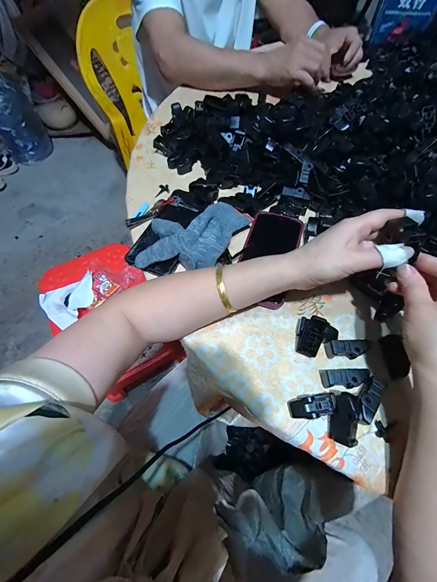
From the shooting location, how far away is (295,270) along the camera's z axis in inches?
10.17

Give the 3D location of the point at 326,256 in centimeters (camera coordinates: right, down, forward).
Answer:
(10.2, -3.3, 24.5)

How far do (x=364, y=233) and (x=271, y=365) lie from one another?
177mm

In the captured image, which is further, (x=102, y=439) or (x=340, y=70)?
(x=340, y=70)

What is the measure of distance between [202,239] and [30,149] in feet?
7.197

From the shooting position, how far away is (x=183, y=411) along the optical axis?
0.512 metres

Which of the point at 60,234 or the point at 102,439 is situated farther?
the point at 60,234

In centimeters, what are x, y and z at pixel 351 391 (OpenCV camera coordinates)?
(15.3, 11.6, 29.7)

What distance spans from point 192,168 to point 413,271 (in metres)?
0.399

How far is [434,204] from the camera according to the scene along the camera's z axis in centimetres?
34.8

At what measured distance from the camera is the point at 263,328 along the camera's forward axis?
1.101 feet

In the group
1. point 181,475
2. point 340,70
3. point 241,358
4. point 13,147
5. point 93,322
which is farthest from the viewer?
point 13,147

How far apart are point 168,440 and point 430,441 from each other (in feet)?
1.327

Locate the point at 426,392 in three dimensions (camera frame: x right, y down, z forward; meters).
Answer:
(0.179, 0.088, 0.223)

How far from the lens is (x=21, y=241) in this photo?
4.953 ft

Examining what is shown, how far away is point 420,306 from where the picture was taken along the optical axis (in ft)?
0.772

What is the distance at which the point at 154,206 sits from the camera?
17.29 inches

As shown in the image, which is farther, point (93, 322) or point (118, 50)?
point (118, 50)

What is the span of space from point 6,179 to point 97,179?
2.135 ft

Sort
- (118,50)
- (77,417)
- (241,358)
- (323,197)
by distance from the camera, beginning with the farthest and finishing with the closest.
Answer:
1. (118,50)
2. (323,197)
3. (241,358)
4. (77,417)

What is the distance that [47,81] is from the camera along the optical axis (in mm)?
1914

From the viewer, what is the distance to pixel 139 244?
0.393 m

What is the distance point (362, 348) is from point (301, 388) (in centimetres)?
8.6
